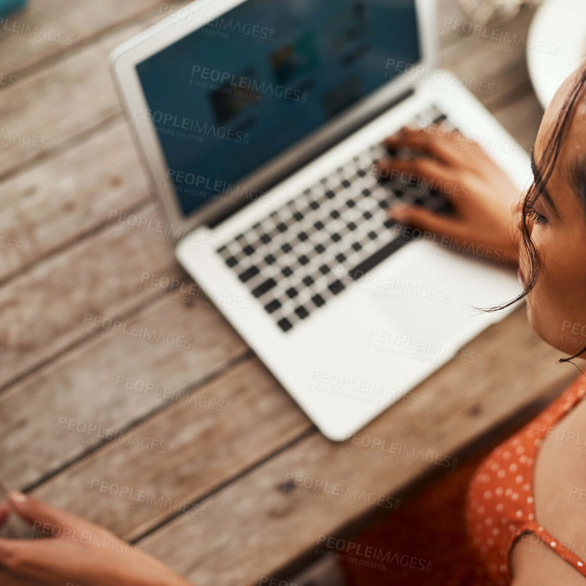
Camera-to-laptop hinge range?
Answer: 1001 millimetres
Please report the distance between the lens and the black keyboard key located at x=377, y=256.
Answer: 952 millimetres
